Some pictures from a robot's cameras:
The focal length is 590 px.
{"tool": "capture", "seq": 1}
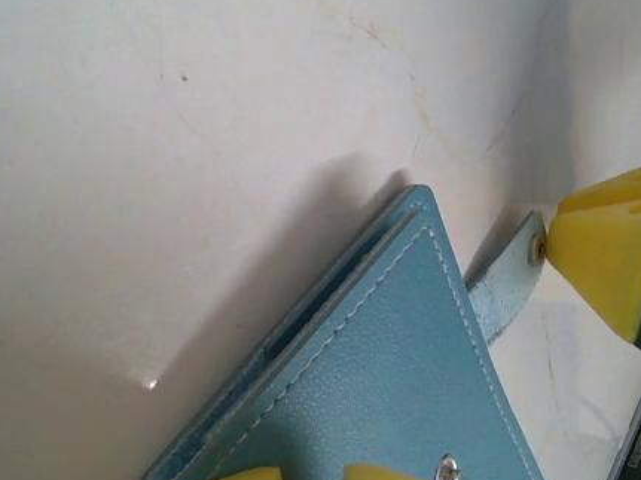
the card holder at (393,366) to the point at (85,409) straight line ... 60 mm
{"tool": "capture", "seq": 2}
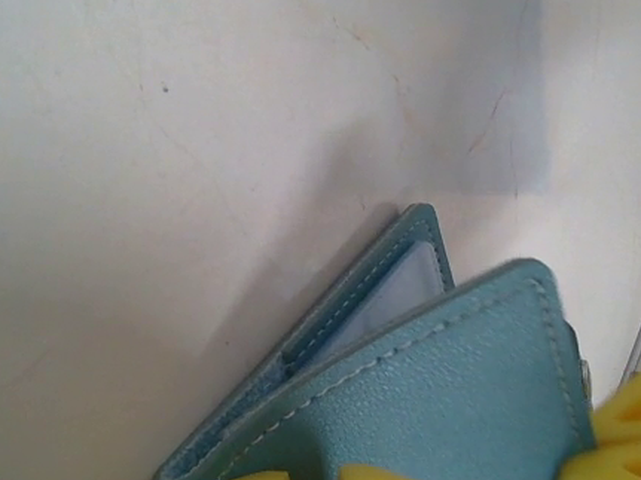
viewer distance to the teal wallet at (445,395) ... 103 mm
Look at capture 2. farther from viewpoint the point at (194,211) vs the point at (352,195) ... the point at (352,195)
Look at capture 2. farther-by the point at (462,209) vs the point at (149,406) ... 89 mm
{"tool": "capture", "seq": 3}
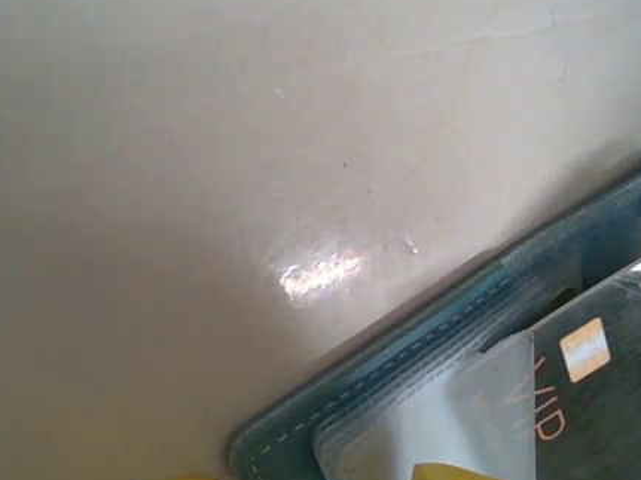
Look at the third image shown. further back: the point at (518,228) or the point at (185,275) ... the point at (518,228)
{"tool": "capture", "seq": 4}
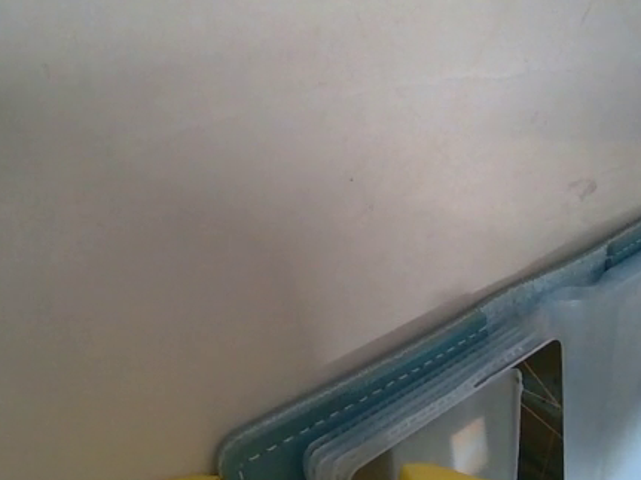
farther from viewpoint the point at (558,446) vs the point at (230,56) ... the point at (558,446)
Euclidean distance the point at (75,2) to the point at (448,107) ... 62 mm
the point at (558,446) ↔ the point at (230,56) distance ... 106 mm
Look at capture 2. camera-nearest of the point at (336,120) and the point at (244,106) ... the point at (244,106)
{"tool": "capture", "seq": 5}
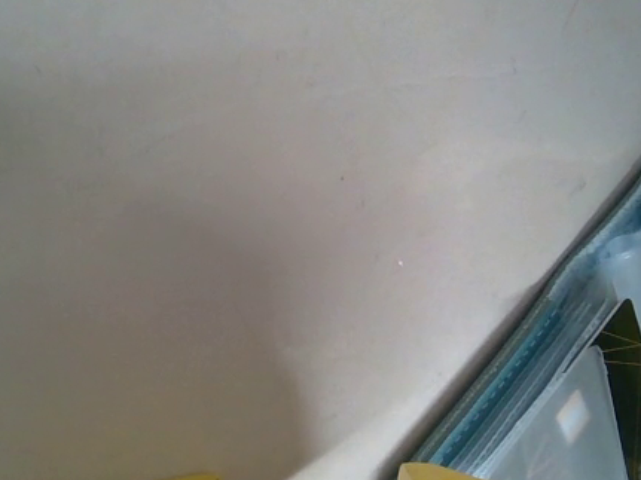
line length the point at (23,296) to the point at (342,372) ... 53 mm
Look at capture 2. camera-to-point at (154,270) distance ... 82 mm
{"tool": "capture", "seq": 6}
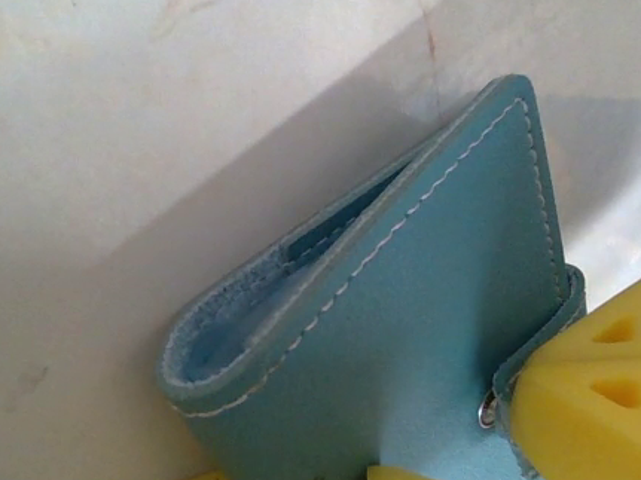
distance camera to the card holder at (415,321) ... 83 mm
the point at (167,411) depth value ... 77 mm
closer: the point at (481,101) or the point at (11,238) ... the point at (11,238)
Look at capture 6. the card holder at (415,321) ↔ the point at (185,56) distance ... 46 mm
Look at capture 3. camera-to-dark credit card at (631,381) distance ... 112 mm
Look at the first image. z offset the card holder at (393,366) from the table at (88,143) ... 39 mm
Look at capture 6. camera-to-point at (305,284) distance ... 70 mm
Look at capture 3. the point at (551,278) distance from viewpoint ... 113 mm
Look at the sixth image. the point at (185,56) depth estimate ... 68 mm
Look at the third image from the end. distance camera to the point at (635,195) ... 146 mm
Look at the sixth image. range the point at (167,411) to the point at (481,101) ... 61 mm
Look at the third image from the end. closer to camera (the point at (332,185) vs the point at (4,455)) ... the point at (4,455)
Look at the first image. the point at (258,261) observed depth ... 101 mm
